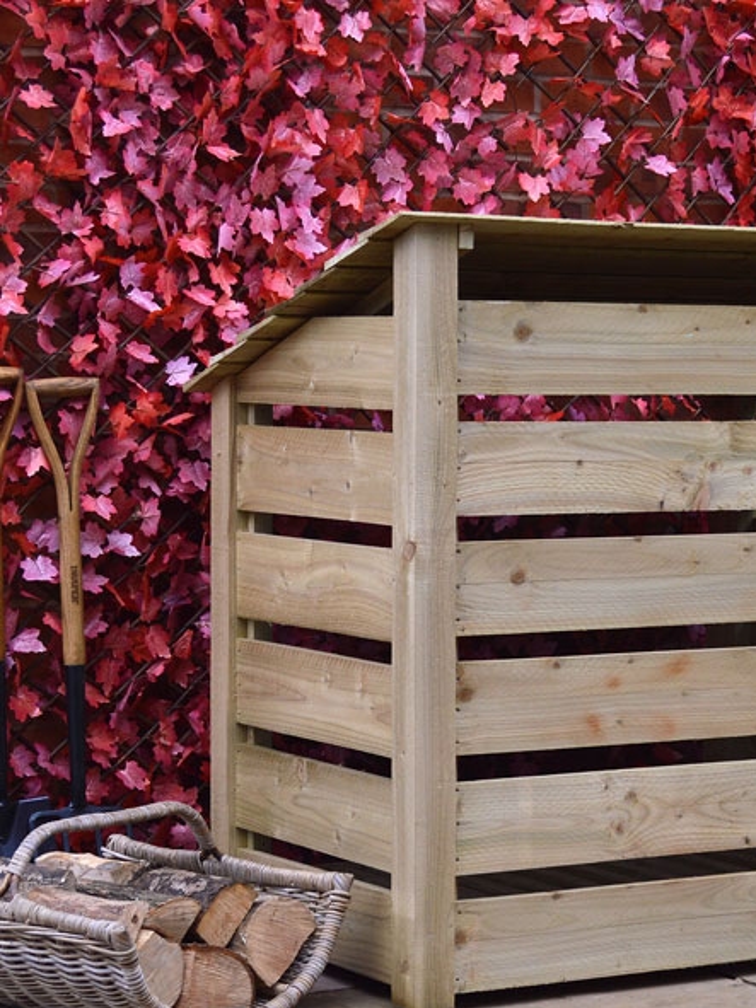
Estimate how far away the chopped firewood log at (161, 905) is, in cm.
581.8
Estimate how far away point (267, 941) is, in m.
5.92
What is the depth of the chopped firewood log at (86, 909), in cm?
566.1
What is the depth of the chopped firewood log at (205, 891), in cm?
594.9
